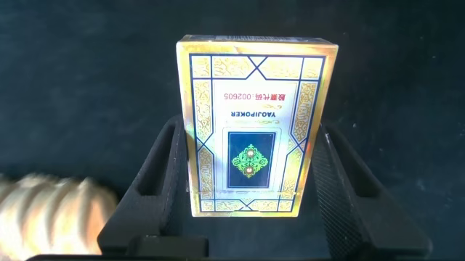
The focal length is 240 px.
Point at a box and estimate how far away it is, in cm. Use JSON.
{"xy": [254, 78], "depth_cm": 10.3}
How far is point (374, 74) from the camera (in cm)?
13.3
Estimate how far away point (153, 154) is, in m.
0.104
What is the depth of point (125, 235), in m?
0.073
